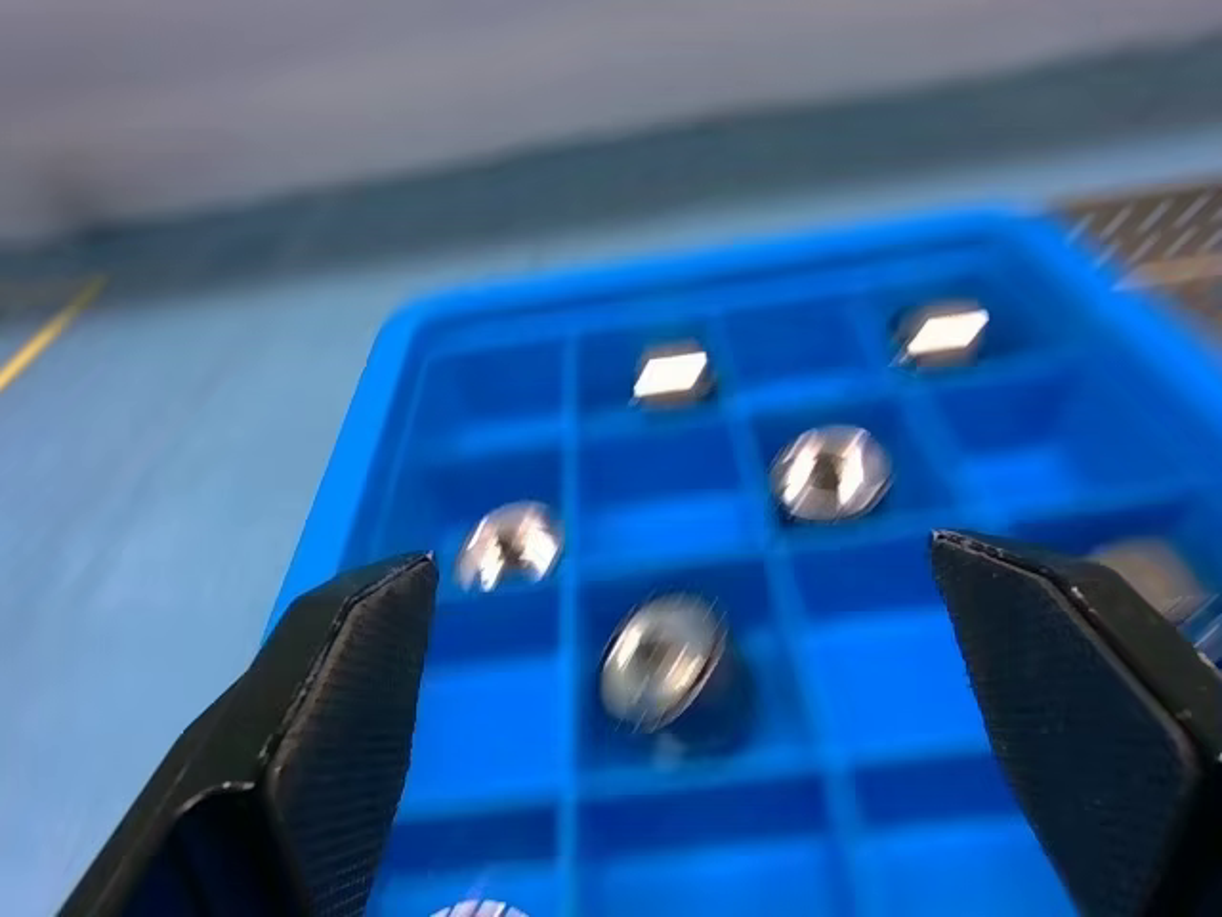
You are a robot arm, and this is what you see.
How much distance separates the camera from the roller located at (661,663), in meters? 0.185 m
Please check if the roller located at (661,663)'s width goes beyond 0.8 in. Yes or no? yes
